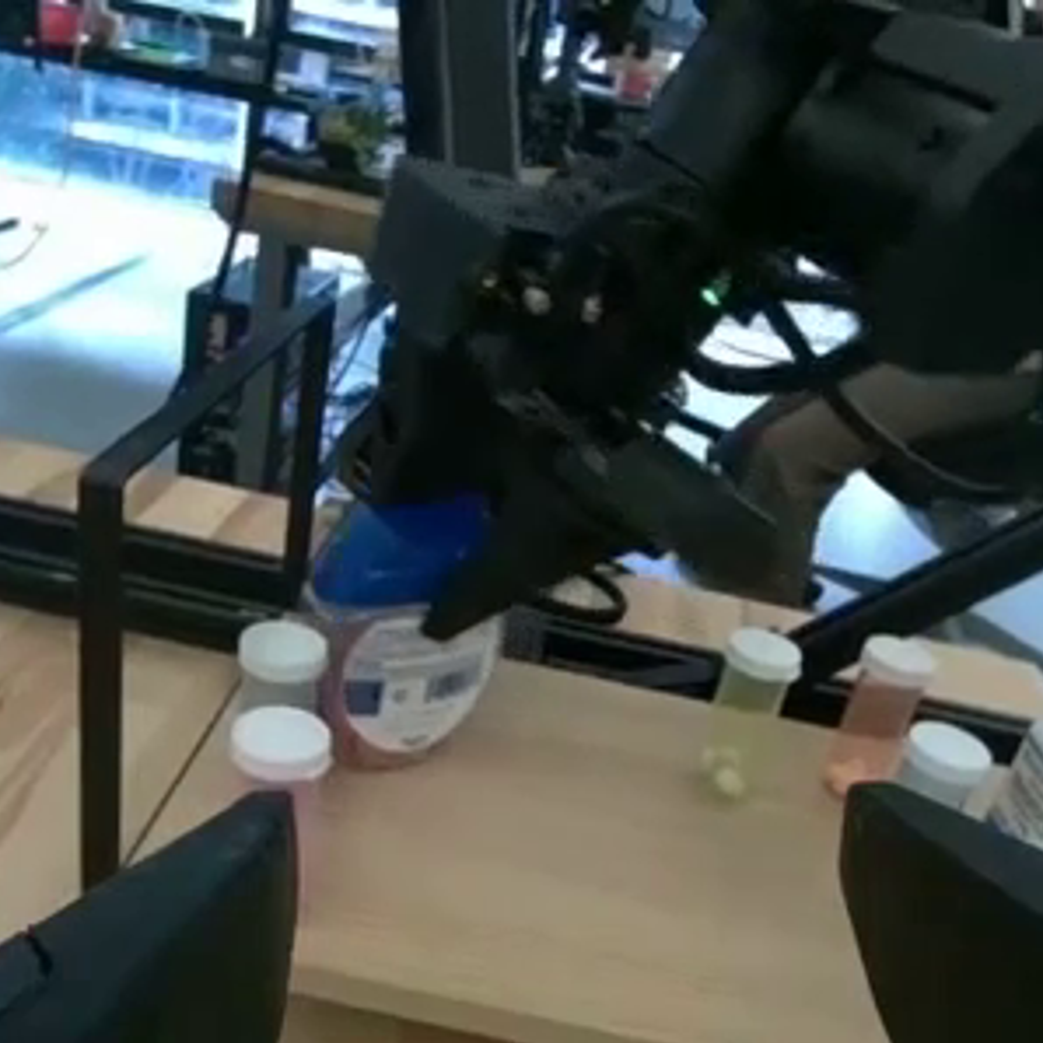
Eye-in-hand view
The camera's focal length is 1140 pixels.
Operator: How broad is the blue cap? Reply in plain English.
Robot: To fit around the blue cap, the fingers should spread 0.031 m.
Operator: How long would the blue cap be if I held it up to a ruler? Reply in plain English.
Robot: The actual length of the blue cap is close to 0.049 m.
